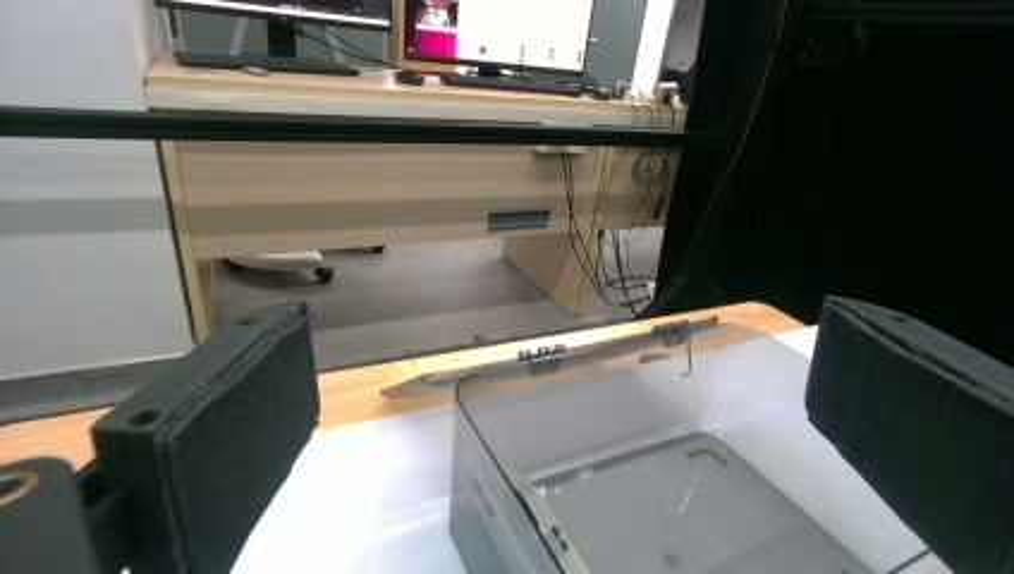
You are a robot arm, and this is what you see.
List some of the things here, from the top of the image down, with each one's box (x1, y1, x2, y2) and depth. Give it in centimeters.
black keyboard: [175, 53, 361, 77]; 139.0 cm
wooden desk: [146, 57, 684, 340]; 123.0 cm
black keyboard: [440, 74, 581, 98]; 151.2 cm
wooden desk: [0, 304, 801, 469]; 43.5 cm
clear plastic box: [450, 325, 928, 574]; 38.3 cm

